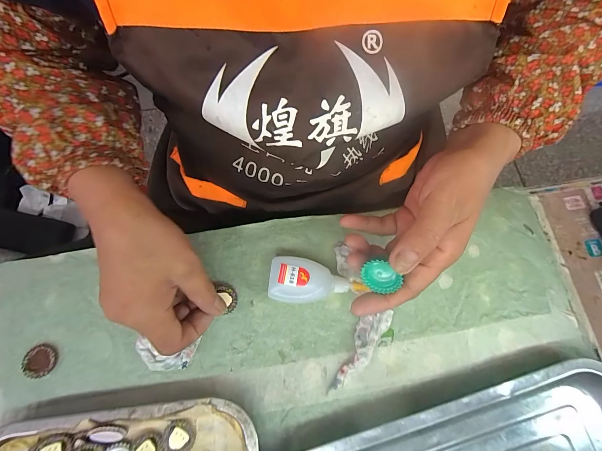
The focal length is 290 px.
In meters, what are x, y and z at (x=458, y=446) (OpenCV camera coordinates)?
(0.145, 0.203, 0.267)

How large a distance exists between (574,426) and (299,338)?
0.888 feet

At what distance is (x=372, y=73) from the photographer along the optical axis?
207 mm

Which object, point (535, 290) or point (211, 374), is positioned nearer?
point (211, 374)

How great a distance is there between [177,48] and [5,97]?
163mm

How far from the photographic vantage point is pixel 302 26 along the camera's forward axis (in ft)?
0.623

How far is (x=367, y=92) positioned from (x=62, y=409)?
382 mm

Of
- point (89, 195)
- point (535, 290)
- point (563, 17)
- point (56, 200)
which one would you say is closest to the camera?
point (89, 195)

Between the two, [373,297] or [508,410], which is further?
[508,410]

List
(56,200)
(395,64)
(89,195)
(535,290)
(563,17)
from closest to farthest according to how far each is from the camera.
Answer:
(395,64)
(89,195)
(563,17)
(535,290)
(56,200)

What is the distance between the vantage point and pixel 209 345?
288 mm

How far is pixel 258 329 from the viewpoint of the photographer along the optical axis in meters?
0.293

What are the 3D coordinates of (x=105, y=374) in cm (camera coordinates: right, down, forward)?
(-18.7, 14.3, 27.8)

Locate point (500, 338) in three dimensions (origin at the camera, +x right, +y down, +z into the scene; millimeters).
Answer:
(204, 116, 297)

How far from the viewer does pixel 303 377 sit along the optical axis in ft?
0.925

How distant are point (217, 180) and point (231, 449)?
27.9 cm

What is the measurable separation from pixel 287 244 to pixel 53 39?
0.272 metres

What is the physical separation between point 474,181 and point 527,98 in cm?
9.8

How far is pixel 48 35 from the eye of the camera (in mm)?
241

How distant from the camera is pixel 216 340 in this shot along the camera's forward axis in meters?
0.289

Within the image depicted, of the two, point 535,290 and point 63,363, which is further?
point 535,290

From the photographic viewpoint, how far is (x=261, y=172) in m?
0.308

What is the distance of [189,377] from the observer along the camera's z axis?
0.918ft
